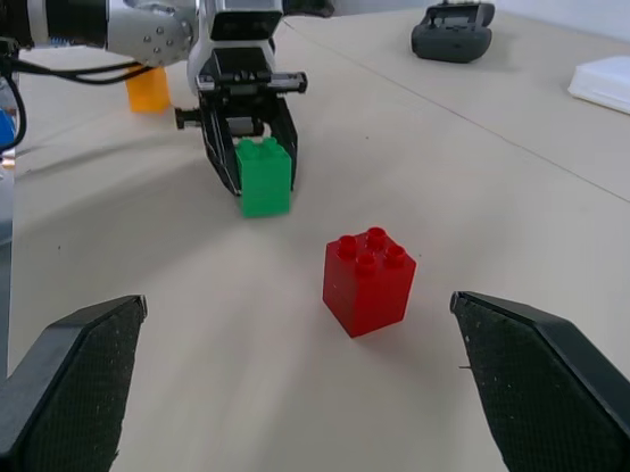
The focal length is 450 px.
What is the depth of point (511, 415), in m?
0.079
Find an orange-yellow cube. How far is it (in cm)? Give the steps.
Pixel: (148, 90)
Edge pixels: (144, 73), (151, 113)
Size in pixels = sqrt((151 - 144)^2 + (113 - 73)^2) = 41 px
Physical size ≈ 3.7 cm
Distance = focal length * physical size / size in pixels = 450 * 3.7 / 41 = 40.6 cm
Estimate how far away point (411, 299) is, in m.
0.234
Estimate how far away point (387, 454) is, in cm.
16.8
